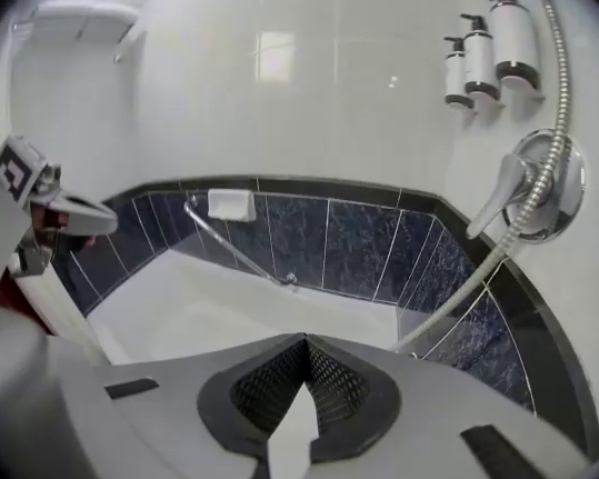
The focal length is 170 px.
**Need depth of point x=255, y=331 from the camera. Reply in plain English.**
The camera is separated from point x=255, y=331 by 61.6 cm.

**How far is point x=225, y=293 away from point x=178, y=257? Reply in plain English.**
The segment joining point x=225, y=293 and point x=178, y=257 has a length of 54.8 cm.

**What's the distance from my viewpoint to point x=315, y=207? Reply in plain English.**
Seen from the camera, point x=315, y=207 lies at a depth of 55.9 cm.

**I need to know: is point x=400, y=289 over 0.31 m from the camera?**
yes

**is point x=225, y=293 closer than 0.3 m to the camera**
no

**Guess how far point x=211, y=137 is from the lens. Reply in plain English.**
In this image, the depth of point x=211, y=137 is roughly 55.5 cm.

